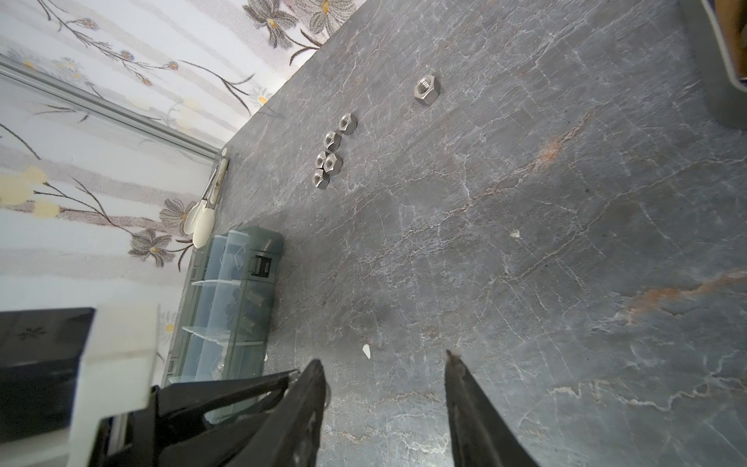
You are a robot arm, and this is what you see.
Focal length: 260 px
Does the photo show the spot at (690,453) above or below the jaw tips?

Below.

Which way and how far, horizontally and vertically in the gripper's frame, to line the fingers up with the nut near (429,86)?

Right by 5.1 cm, up by 8.3 cm.

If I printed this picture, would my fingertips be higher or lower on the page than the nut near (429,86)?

Lower.

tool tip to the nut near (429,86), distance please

Approximately 25.5 cm.

